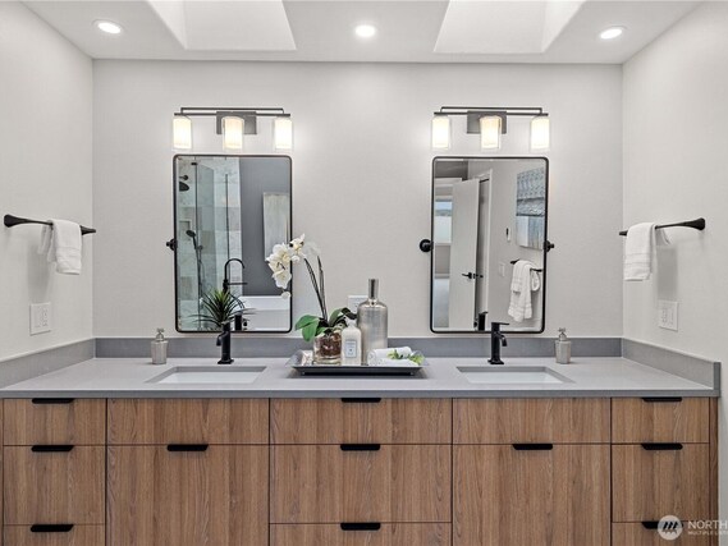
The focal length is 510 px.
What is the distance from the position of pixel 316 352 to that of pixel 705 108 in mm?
1748

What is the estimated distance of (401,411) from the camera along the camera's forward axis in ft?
5.99

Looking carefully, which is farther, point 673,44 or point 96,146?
point 96,146

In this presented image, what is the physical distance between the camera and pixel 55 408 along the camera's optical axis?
5.95ft

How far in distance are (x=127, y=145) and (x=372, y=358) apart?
1552mm

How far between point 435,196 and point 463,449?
3.85ft

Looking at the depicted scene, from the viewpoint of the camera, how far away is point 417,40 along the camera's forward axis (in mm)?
2243

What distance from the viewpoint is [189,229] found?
96.4 inches

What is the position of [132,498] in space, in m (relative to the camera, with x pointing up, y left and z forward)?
(-0.79, 0.82, 1.82)

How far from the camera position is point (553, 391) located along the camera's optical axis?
5.97 ft

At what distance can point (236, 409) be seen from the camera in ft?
5.97

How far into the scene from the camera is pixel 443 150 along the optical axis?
2463mm

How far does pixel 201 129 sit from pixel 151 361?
1.12 meters

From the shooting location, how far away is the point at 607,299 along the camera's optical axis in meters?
2.51

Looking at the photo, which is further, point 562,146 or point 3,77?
point 562,146

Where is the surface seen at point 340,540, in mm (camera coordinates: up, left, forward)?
(-942, 81, 1815)

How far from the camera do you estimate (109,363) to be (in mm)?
2334

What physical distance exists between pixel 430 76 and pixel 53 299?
6.46 ft

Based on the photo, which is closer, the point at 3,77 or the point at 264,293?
the point at 3,77

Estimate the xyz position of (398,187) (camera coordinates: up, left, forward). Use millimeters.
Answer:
(414, -167, 2484)

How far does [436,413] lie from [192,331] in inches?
50.0
